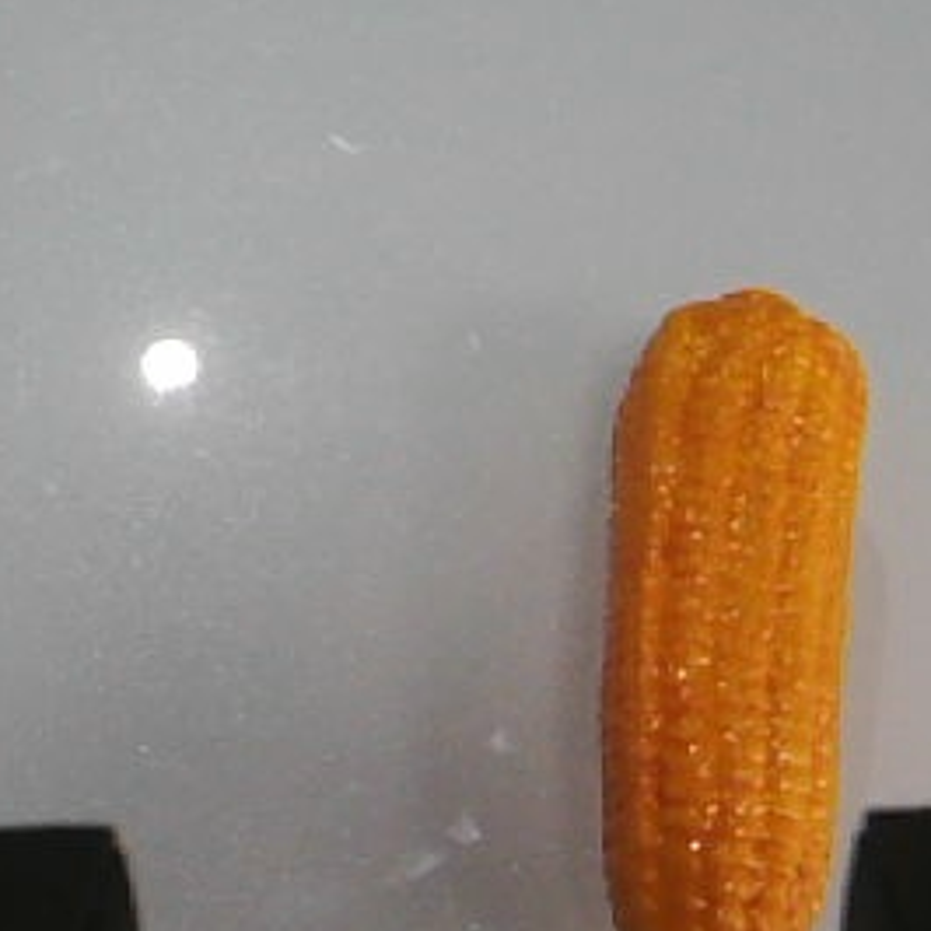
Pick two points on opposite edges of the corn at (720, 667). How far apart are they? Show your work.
Physical size ≈ 4.1 cm
Opposite edges: (604, 659), (845, 676)
Size in pixels = √((845 - 604)² + (676 - 659)²) = 242 px
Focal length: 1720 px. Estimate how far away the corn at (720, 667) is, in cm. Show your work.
Depth = focal length · physical size / size in pixels = 1720 · 4.1 / 242 = 29.1 cm
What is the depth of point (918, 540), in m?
0.344
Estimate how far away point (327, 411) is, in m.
0.355
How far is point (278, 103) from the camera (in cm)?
39.2
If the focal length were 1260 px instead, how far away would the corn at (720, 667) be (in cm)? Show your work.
Depth = focal length · physical size / size in pixels = 1260 · 4.1 / 242 = 21.3 cm
